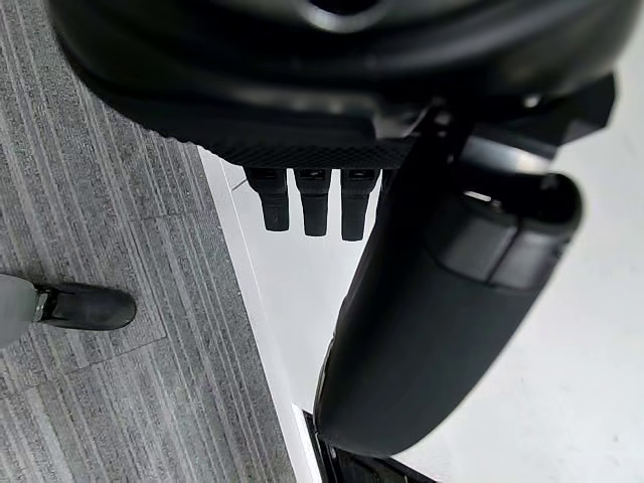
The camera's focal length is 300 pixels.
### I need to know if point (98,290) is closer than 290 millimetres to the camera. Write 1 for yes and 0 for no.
0

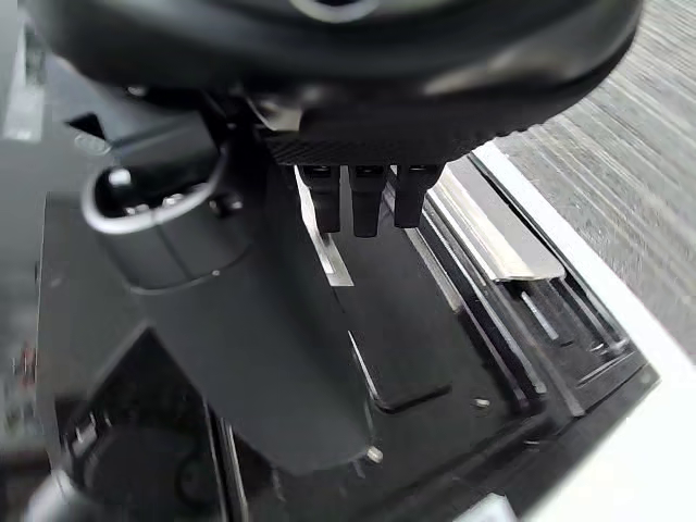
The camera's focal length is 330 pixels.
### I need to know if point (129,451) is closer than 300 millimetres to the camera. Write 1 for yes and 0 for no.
1

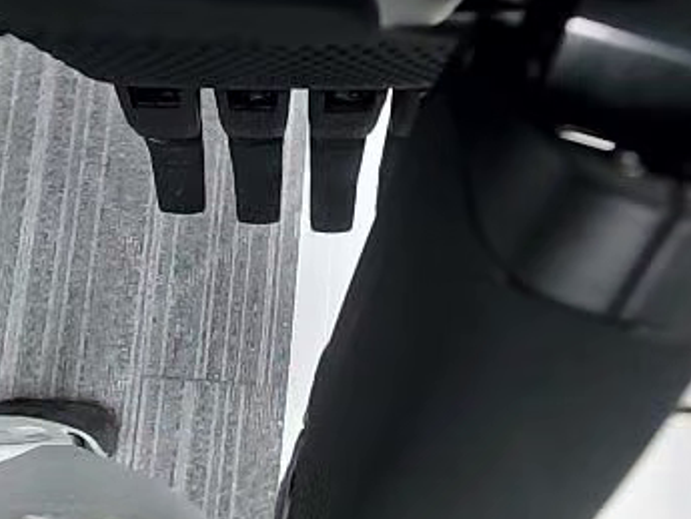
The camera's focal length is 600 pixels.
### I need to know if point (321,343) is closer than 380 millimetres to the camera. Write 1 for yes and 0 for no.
0

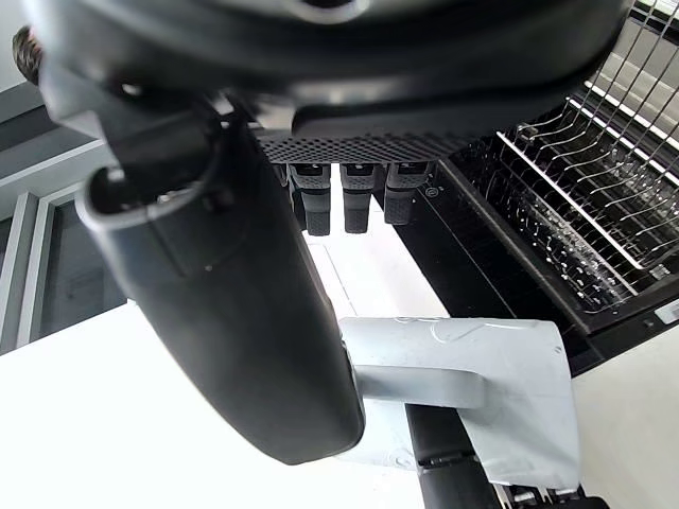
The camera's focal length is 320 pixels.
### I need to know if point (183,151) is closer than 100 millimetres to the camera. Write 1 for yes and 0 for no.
1

